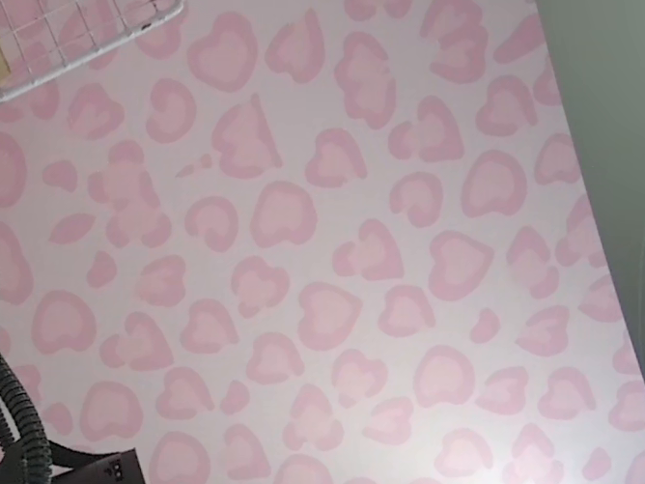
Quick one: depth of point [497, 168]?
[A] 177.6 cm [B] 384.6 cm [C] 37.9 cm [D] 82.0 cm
D

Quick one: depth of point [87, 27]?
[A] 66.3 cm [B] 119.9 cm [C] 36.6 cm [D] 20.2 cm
A

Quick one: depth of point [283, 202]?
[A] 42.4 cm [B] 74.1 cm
B

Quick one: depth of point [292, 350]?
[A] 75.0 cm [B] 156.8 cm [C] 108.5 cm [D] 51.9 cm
A

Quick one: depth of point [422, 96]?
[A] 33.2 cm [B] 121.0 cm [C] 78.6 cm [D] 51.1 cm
C

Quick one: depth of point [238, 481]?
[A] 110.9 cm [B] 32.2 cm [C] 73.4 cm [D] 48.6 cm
C

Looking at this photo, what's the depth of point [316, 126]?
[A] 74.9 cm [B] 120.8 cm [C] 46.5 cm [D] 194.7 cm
A

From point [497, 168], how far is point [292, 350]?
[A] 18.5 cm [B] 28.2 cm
B

